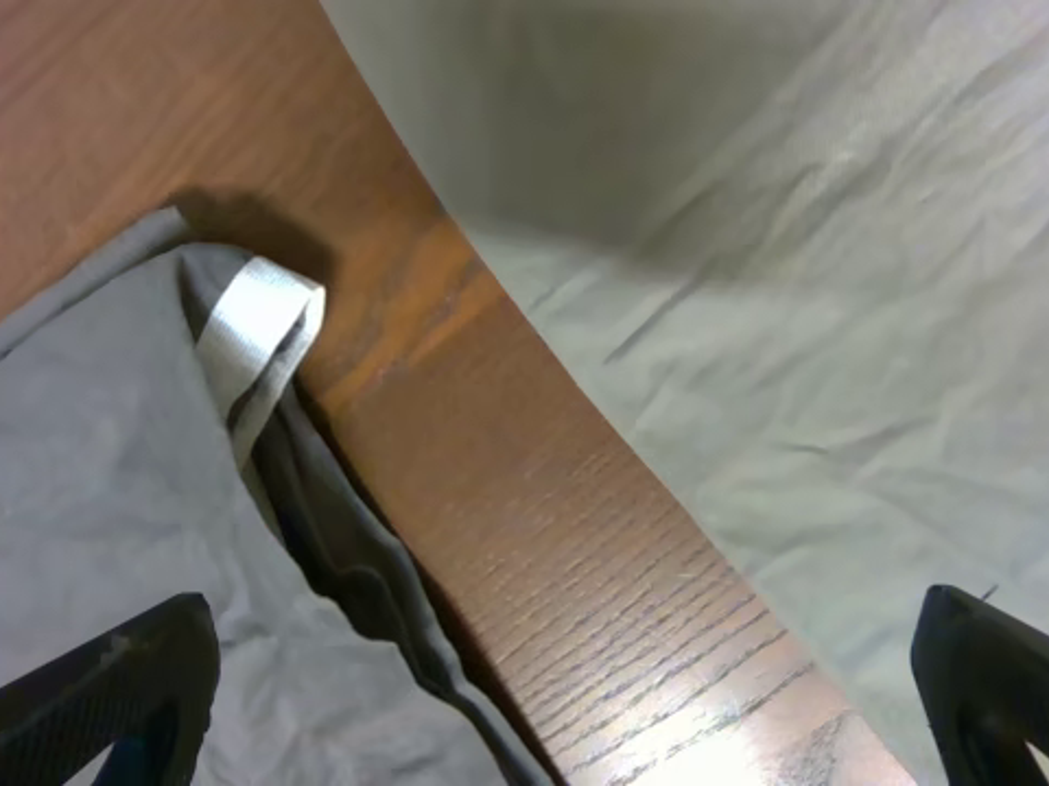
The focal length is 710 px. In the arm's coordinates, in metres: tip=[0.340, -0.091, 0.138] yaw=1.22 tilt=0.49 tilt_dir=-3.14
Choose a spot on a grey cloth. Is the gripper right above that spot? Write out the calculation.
Grey cloth: pixel (64, 511)
Spot straight below the gripper: (640, 505)
Gap right in the image: about -0.218 m
Gap up in the image: about -0.009 m
Image right, in the arm's axes = (cos(yaw), sin(yaw)) = (cos(1.22), sin(1.22)) = (0.344, 0.939)
Image up, in the arm's axes = (-sin(yaw), cos(yaw)) = (-0.939, 0.344)
Move = gap right * image right + gap up * image up = -0.218 * (0.344, 0.939) + (-0.009) * (-0.939, 0.344) = (-0.067, -0.208) m
Goal = tip + move = (0.340, -0.091) + (-0.067, -0.208) = (0.273, -0.299) m
Distance to move = sqrt((-0.067)^2 + (-0.208)^2) = 0.219 m
Lined up (within 0.02 m)? 0.219 >= 0.02, so no
